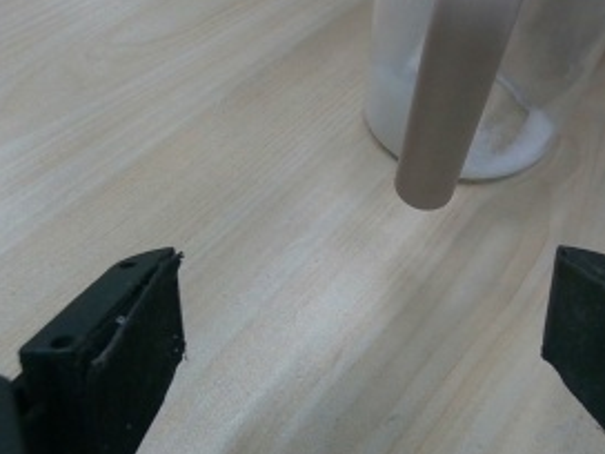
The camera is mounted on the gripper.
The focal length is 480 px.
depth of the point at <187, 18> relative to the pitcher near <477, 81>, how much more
Approximately 0.137 meters.
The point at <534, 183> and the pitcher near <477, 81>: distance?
Approximately 0.086 meters.
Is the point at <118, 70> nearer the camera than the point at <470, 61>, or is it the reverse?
The point at <470, 61>.
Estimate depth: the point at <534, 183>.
Approximately 0.183 meters.
